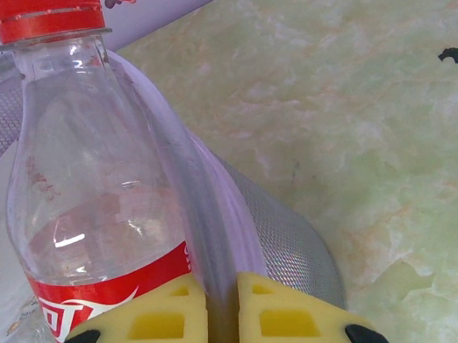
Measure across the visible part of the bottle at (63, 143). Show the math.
True size ≈ 4.3 cm
Endpoints: (15, 162), (144, 112)
Size in the image = sqrt((144 - 15)^2 + (162 - 112)^2) = 138 px
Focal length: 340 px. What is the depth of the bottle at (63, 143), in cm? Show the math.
Depth = focal length * true size / size in the image = 340 * 4.3 / 138 = 10.6 cm
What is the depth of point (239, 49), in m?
0.47
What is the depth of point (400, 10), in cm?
37.1
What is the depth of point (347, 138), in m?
0.36
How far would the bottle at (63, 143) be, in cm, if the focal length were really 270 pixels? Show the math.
Depth = focal length * true size / size in the image = 270 * 4.3 / 138 = 8.4 cm
